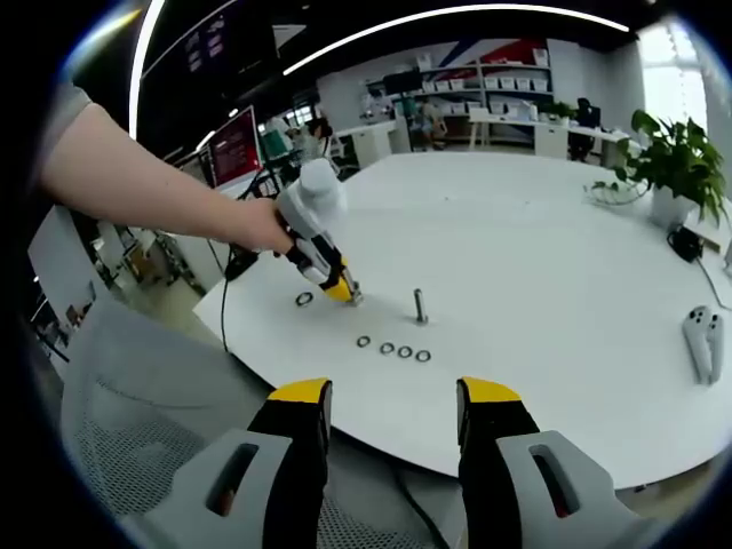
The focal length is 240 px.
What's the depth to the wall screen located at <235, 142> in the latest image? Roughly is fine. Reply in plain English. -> Measured from the camera, the wall screen located at <235, 142> in the latest image is 0.64 meters away.
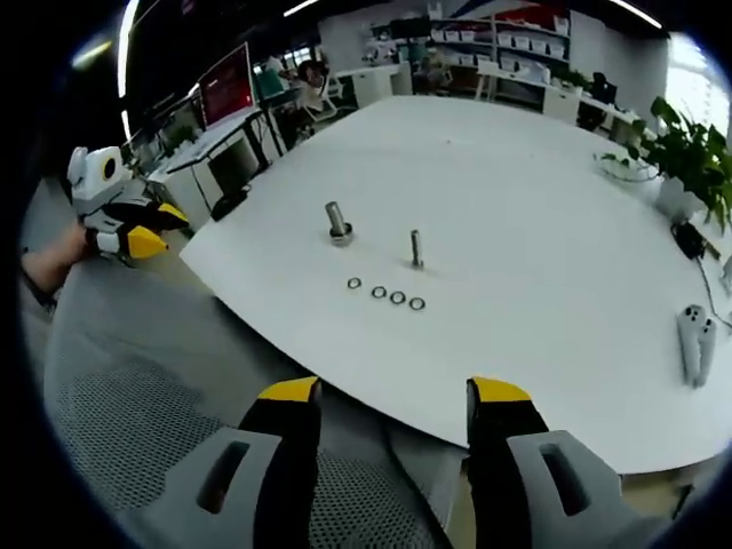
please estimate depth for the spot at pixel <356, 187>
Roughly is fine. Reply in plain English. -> The photo places the spot at pixel <356, 187> at a depth of 0.46 meters.
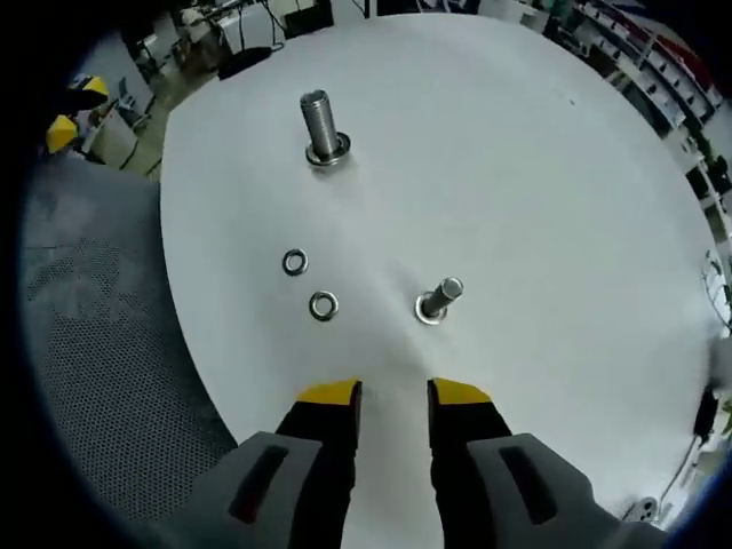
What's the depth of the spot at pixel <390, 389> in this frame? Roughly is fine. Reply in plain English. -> The photo places the spot at pixel <390, 389> at a depth of 0.14 meters.
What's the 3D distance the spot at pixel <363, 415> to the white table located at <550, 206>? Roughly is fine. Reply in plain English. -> The vector from the spot at pixel <363, 415> to the white table located at <550, 206> has a length of 0.22 meters.
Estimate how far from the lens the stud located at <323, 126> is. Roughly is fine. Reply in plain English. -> The camera sees the stud located at <323, 126> at a depth of 0.14 meters.
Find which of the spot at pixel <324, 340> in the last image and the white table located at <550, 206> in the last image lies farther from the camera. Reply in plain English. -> Of the pair the spot at pixel <324, 340> in the last image and the white table located at <550, 206> in the last image, the one farther out is the white table located at <550, 206> in the last image.
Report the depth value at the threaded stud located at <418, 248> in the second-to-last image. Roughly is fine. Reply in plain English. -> The threaded stud located at <418, 248> in the second-to-last image sits 0.29 meters from the camera.
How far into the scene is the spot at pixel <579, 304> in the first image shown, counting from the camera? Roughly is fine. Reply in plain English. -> The scene depth at the spot at pixel <579, 304> in the first image shown is 0.27 meters.
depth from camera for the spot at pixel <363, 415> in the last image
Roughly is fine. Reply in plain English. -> The scene depth at the spot at pixel <363, 415> in the last image is 0.13 meters.
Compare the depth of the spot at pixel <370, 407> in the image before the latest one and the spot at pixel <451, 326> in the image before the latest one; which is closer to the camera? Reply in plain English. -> Between the spot at pixel <451, 326> in the image before the latest one and the spot at pixel <370, 407> in the image before the latest one, the nearer to the camera turns out to be the spot at pixel <370, 407> in the image before the latest one.
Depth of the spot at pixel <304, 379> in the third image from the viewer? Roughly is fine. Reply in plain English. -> By my estimate, the spot at pixel <304, 379> in the third image is 0.14 meters from the camera.
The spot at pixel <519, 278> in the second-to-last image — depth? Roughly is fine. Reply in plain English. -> The estimated depth of the spot at pixel <519, 278> in the second-to-last image from the camera is 0.28 meters.
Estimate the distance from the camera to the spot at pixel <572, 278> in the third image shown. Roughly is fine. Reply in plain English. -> The range from the camera to the spot at pixel <572, 278> in the third image shown is 0.15 meters.
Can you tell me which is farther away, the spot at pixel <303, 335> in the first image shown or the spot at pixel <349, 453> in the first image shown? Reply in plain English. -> Of the spot at pixel <303, 335> in the first image shown and the spot at pixel <349, 453> in the first image shown, the more remote from the camera is the spot at pixel <303, 335> in the first image shown.
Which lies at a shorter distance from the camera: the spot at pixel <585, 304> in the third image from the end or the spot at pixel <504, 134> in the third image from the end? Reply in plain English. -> Of the two, the spot at pixel <585, 304> in the third image from the end and the spot at pixel <504, 134> in the third image from the end, the one nearest the camera is the spot at pixel <585, 304> in the third image from the end.
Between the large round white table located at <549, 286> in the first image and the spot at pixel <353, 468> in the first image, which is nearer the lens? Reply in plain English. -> From the camera's viewpoint, the closer of the spot at pixel <353, 468> in the first image and the large round white table located at <549, 286> in the first image is the spot at pixel <353, 468> in the first image.
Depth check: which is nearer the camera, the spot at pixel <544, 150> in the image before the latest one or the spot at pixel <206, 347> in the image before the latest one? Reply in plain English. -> Depth-wise, of the spot at pixel <544, 150> in the image before the latest one and the spot at pixel <206, 347> in the image before the latest one, the nearer is the spot at pixel <206, 347> in the image before the latest one.
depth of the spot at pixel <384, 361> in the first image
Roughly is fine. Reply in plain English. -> The photo places the spot at pixel <384, 361> in the first image at a depth of 0.29 meters.
